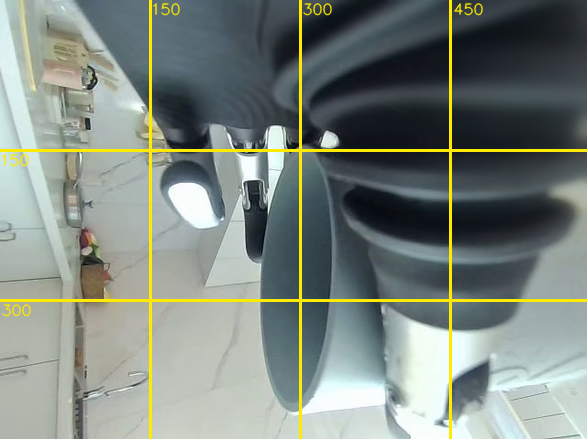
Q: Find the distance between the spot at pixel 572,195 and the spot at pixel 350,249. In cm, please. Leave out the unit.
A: 5
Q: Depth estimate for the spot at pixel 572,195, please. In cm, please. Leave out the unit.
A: 6
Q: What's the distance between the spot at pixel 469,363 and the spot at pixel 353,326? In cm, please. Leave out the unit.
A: 3
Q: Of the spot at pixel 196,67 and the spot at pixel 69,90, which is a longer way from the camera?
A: spot at pixel 69,90
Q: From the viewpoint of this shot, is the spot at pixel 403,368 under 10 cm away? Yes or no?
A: Yes.
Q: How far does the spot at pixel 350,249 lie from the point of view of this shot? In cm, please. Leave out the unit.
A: 7
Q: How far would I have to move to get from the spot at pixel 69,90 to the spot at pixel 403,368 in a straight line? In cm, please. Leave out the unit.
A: 142
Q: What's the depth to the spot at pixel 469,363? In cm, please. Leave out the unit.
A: 6
